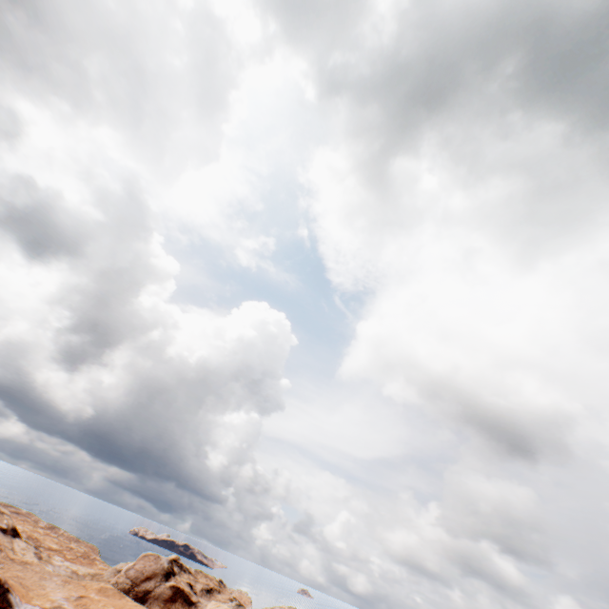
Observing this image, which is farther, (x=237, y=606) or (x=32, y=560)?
(x=237, y=606)

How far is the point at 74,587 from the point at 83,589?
0.71 meters

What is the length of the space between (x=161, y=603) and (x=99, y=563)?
17284 millimetres

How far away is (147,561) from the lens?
1578 inches

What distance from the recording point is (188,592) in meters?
36.9

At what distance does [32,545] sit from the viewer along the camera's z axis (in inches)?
1184

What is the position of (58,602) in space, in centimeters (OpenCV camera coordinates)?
(-1761, 2135, 2180)

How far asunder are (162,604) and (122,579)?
684 centimetres

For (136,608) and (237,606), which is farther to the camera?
(237,606)

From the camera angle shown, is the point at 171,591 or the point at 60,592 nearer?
the point at 60,592

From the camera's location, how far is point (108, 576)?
129 ft

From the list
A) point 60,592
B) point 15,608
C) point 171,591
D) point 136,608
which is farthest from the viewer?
point 171,591

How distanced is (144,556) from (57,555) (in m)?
11.9

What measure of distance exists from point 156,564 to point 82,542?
1880cm

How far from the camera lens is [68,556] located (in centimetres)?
4272

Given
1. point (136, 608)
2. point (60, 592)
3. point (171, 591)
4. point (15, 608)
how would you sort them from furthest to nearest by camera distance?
point (171, 591)
point (136, 608)
point (60, 592)
point (15, 608)

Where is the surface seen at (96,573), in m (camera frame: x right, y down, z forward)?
(-26.80, 34.65, 39.25)

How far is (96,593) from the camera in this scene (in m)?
25.4

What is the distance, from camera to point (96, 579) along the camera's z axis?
3812 centimetres

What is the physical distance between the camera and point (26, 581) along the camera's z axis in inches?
918

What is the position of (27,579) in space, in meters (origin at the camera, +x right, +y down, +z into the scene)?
(-21.81, 21.58, 23.94)

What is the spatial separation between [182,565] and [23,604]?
33661 mm

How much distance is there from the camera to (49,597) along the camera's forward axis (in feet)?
73.0
